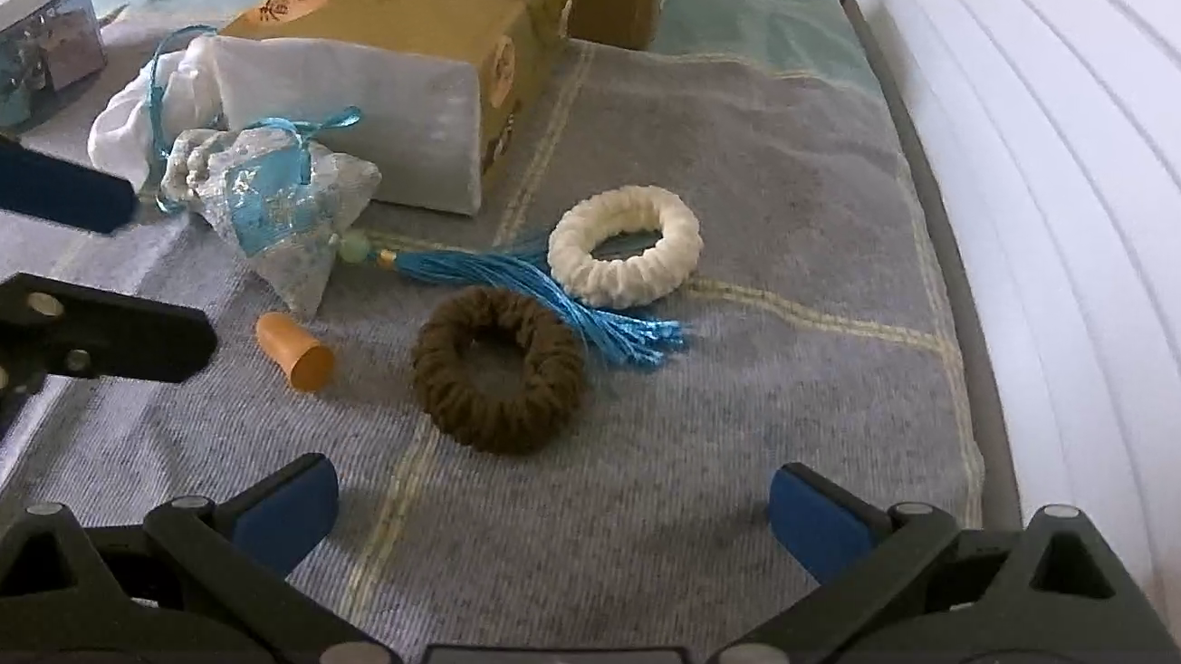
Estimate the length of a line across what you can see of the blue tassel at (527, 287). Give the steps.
Real span ≈ 8.0 cm
Edge pixels: (429, 249), (682, 349)
Apparent span = √((682 − 429)² + (349 − 249)²) = 272 px
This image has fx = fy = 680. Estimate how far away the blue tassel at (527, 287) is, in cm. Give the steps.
Depth = focal length × real span ÷ apparent span = 680 × 8.0 ÷ 272 = 20.0 cm
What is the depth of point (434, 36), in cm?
18.5
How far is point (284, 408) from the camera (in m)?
0.165
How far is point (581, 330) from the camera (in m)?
0.184
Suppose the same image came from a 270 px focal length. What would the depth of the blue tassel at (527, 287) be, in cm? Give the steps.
Depth = focal length × real span ÷ apparent span = 270 × 8.0 ÷ 272 = 7.9 cm
